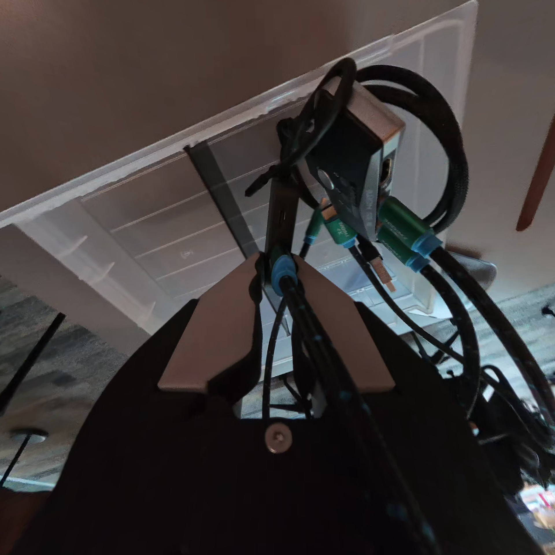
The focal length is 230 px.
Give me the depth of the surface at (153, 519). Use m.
I'd say 0.039m.
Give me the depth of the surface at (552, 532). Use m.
I'd say 3.618m.
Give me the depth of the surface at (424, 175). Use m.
I'd say 0.195m.
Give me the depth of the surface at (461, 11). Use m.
I'd say 0.097m.
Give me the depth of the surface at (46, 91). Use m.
I'd say 0.167m.
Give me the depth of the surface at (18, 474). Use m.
I'd say 2.340m.
